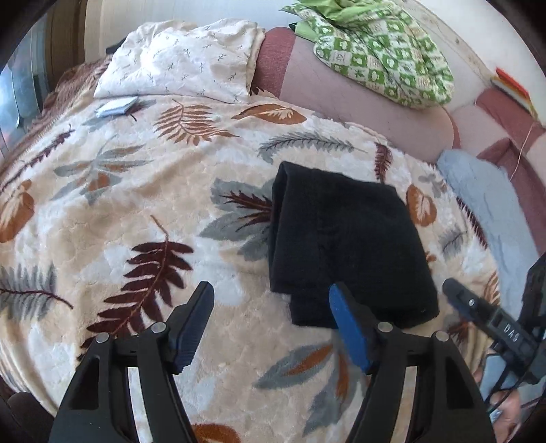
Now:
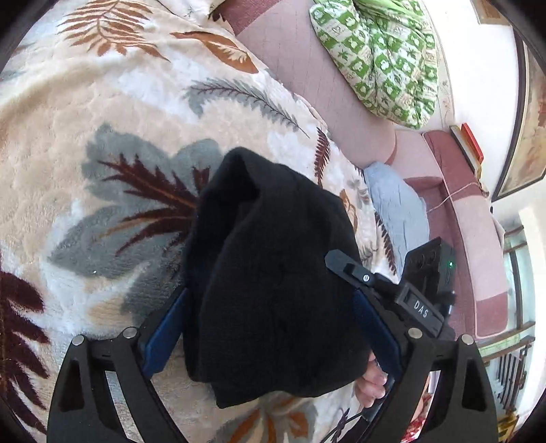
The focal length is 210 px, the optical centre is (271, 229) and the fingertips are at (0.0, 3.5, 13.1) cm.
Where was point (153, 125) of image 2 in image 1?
[245, 174]
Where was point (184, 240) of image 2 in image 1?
[270, 223]
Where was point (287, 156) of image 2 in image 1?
[347, 171]
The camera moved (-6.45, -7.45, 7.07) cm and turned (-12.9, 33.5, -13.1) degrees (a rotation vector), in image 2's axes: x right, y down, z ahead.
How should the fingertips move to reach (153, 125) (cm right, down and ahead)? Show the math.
Match in image 1: (245, 174)
Lens distortion: too large to triangulate
Depth ~ 11.9 cm
Right of the camera ~ -8.4 cm
Down from the camera ~ -7.4 cm
From the fingertips = (right, down, depth) - fingertips = (-8.4, -7.4, 11.9) - (0.0, 3.5, 13.1) = (-8.4, -10.9, -1.2) cm
Between the fingers? no
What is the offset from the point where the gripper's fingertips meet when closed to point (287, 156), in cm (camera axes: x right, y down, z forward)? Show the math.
Match in image 1: (347, 171)
Lens distortion: too large to triangulate
Depth ~ 26.6 cm
Right of the camera ~ 2.1 cm
Down from the camera ~ -9.7 cm
From the fingertips = (right, down, depth) - fingertips = (2.1, -9.7, 26.6) - (0.0, 3.5, 13.1) = (2.1, -13.2, 13.5) cm
Between the fingers? no
